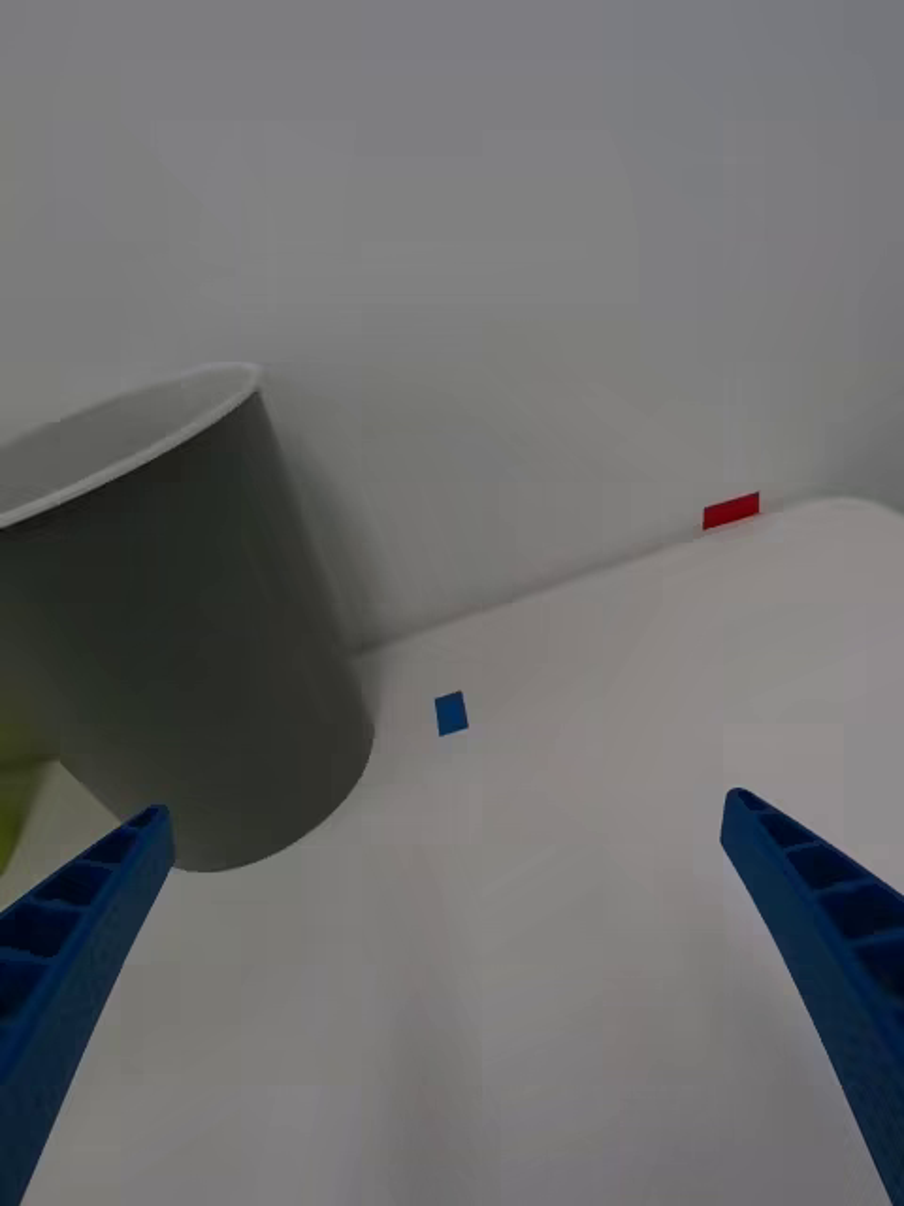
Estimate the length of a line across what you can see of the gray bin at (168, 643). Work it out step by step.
Real span ~ 28.4 cm
Edges: (84, 410), (235, 868)
Span in pixels = sqrt((235 - 84)**2 + (868 - 410)**2) = 482 px
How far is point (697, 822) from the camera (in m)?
0.346
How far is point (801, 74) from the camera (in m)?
0.417
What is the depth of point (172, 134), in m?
0.384
